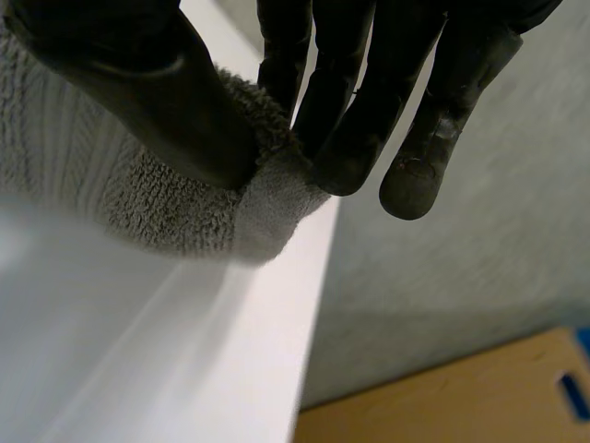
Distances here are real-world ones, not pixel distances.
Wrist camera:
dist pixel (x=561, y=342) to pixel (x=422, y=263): 30.7 centimeters
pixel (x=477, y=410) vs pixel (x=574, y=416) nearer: pixel (x=574, y=416)
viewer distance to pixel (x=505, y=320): 78.4 centimeters
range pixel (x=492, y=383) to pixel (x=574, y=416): 14.0 centimeters
